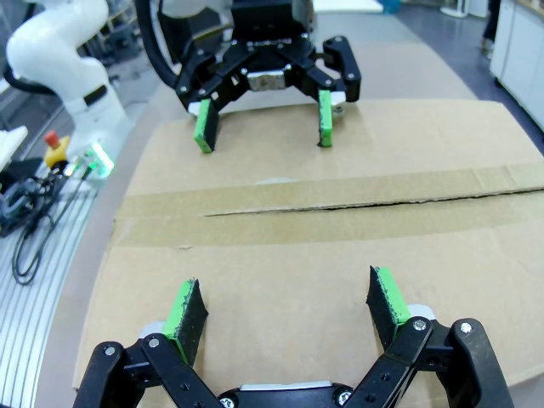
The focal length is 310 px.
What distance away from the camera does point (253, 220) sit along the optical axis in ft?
0.62

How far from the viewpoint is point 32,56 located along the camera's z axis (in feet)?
1.22

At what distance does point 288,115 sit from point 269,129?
24mm

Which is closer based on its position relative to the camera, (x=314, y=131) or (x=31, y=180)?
(x=314, y=131)

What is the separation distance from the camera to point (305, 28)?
0.753 feet

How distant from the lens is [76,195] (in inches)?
23.84

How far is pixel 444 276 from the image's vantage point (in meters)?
0.14

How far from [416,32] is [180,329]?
3.85 metres

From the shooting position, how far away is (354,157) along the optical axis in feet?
0.69

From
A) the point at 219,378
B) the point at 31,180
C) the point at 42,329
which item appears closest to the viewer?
the point at 219,378

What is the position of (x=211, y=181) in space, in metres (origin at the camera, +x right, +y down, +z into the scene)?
(-0.043, -0.021, 0.214)

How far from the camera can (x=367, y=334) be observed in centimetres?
13.3

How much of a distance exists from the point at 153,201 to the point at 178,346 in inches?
5.25

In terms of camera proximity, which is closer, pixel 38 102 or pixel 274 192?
pixel 274 192

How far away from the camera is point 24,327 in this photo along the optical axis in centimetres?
41.5

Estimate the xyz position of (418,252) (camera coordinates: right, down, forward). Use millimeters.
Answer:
(79, 23, 154)

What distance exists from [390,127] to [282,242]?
0.13 m

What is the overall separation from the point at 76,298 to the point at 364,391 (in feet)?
1.09

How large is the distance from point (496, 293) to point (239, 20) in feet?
0.85

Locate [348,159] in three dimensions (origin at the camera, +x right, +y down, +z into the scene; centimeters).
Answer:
(5.3, -3.6, 21.0)

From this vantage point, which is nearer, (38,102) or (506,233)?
(506,233)

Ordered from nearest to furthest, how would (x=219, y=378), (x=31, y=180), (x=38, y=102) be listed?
(x=219, y=378) → (x=31, y=180) → (x=38, y=102)

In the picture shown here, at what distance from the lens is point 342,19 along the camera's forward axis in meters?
1.01
